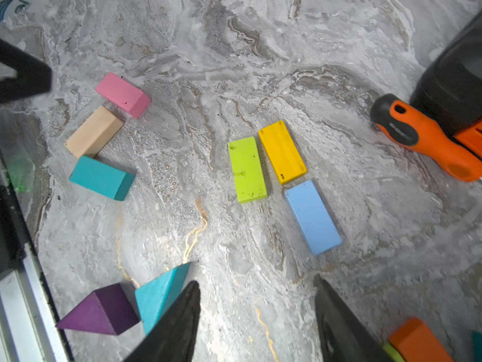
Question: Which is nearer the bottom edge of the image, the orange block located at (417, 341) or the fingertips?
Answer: the orange block located at (417, 341)

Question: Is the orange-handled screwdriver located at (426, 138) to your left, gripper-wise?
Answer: nope

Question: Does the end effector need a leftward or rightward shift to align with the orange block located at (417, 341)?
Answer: right

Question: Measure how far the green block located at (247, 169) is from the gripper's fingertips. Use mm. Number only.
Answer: 124

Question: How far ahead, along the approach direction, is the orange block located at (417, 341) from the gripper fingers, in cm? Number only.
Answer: 2.6

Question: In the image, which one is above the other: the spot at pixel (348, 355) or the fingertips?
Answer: the fingertips

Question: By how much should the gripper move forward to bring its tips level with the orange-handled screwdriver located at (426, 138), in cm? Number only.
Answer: 12.1

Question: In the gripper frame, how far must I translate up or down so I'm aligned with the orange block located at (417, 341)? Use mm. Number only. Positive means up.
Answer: -90

